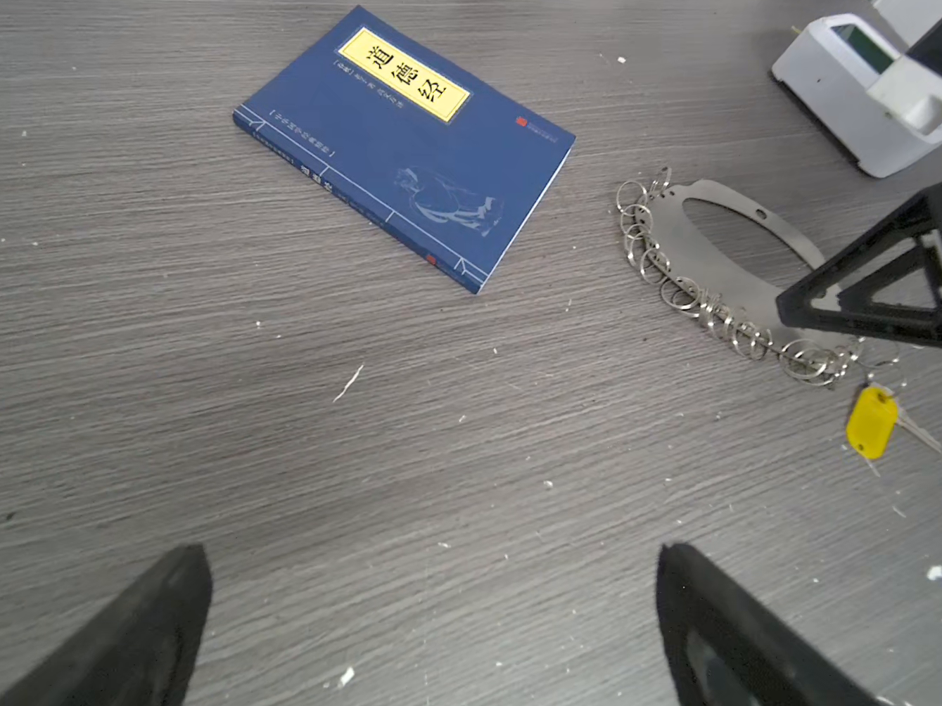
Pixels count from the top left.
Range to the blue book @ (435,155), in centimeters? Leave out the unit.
30.5
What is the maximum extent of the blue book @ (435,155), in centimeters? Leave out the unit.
18.5
